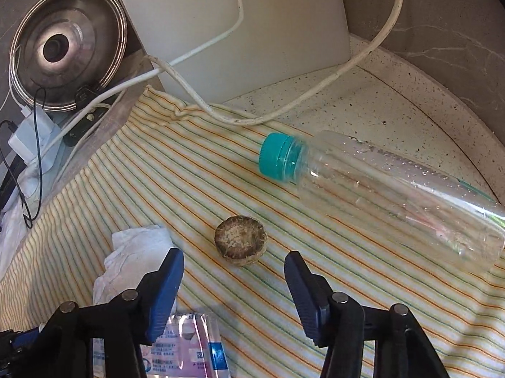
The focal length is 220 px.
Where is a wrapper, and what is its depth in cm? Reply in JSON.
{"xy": [135, 251], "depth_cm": 14.4}
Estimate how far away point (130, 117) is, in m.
0.25
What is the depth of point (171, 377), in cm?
10.5
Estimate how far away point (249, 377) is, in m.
0.10
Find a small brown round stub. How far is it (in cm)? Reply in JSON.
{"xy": [241, 241], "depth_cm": 13.1}
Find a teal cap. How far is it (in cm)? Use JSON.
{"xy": [280, 157], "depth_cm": 13.7}
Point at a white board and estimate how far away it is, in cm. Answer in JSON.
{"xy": [229, 17], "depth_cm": 18.4}
